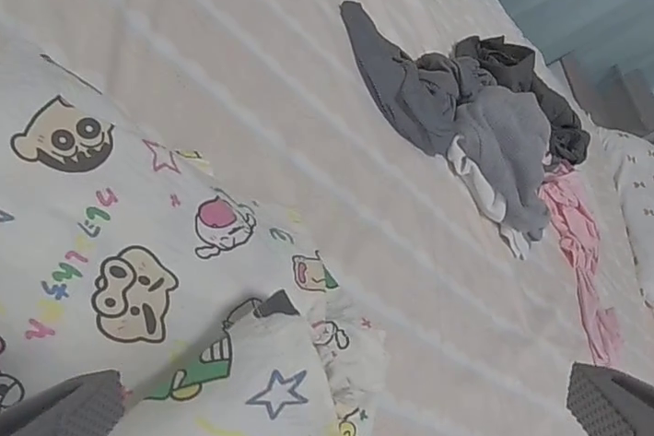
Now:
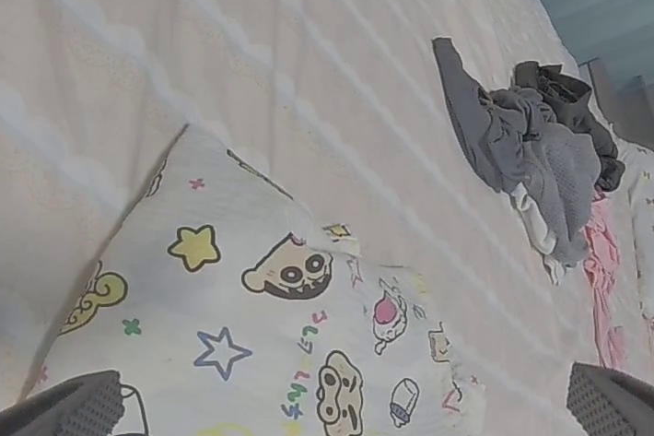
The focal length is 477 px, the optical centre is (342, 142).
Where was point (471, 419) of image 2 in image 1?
[363, 369]
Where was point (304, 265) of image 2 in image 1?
[75, 128]
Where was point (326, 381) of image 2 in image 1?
[113, 272]
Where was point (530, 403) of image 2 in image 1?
[490, 381]
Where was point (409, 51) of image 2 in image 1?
[308, 11]
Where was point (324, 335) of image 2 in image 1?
[118, 222]
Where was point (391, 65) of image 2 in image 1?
[280, 20]
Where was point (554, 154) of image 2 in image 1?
[493, 114]
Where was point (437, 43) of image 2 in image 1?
[344, 7]
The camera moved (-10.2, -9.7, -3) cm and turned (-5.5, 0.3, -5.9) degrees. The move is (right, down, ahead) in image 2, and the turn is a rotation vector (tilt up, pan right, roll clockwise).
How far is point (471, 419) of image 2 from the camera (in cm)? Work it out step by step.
Match in image 1: (363, 369)
Lens distortion: too large to triangulate
Estimated depth ≈ 33.5 cm
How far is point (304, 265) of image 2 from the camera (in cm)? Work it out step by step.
Match in image 1: (75, 128)
Lens distortion: too large to triangulate
Estimated depth ≈ 23.0 cm
